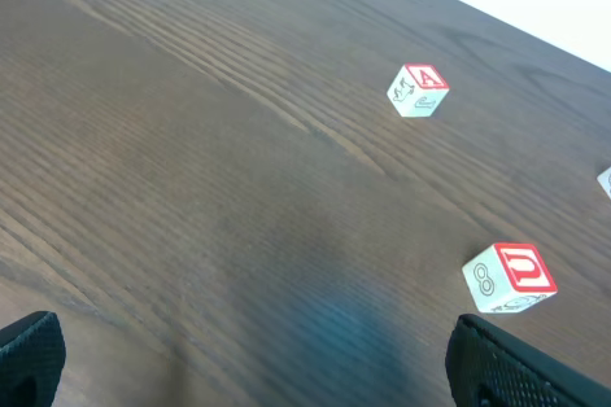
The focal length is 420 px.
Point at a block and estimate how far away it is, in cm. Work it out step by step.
Position in the image: (506, 275)
Endpoints: (471, 295), (541, 260)
Size in the image = sqrt((541 - 471)**2 + (295 - 260)**2) = 78 px
Real size ~ 4.3 cm
Depth = focal length * real size / size in the image = 420 * 4.3 / 78 = 23.2 cm
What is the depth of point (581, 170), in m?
0.355
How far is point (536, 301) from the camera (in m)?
0.237
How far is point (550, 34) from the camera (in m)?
0.496
